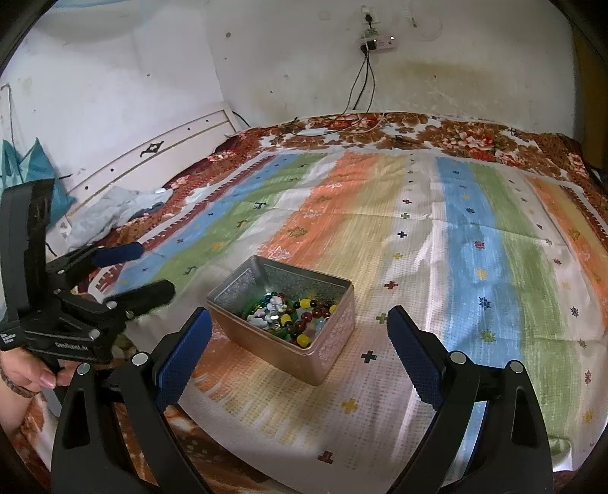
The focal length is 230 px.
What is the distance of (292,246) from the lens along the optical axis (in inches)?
16.21

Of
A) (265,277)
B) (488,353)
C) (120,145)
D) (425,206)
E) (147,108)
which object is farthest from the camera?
(147,108)

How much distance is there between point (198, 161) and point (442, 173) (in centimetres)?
112.9

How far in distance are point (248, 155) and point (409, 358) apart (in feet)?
3.418

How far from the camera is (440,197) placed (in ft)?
1.438

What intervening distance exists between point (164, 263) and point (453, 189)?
0.677 metres

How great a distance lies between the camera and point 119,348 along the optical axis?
19.1 cm

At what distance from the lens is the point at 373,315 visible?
0.268 meters

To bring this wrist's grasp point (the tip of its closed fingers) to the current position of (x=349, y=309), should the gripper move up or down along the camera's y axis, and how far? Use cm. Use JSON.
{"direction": "down", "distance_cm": 2.5}

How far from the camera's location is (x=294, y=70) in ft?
3.190

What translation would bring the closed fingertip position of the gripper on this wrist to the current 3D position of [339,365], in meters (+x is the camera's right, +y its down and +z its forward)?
(0.037, 0.085, 0.092)

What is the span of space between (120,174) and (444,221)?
3.855 ft

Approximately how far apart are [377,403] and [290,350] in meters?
0.099

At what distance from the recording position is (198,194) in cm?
74.8

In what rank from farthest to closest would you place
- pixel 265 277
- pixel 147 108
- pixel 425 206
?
pixel 147 108 → pixel 425 206 → pixel 265 277

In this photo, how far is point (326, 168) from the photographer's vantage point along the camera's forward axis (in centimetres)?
67.7

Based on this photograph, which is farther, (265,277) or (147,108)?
(147,108)

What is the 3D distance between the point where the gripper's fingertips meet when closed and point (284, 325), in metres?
0.141

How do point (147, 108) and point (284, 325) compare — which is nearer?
point (284, 325)

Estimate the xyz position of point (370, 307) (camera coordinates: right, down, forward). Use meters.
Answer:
(0.084, 0.074, 0.278)

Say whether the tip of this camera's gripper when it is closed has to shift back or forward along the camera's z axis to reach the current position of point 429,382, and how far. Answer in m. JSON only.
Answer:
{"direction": "back", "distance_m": 0.064}

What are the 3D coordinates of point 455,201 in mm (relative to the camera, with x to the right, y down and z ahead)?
(325, -101, 418)

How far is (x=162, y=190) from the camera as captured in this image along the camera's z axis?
0.792m

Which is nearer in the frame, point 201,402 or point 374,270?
point 201,402

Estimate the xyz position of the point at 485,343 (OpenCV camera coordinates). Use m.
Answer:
(0.210, 0.109, 0.192)

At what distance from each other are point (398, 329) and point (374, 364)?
0.454 feet

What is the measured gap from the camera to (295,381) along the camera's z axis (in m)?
0.214
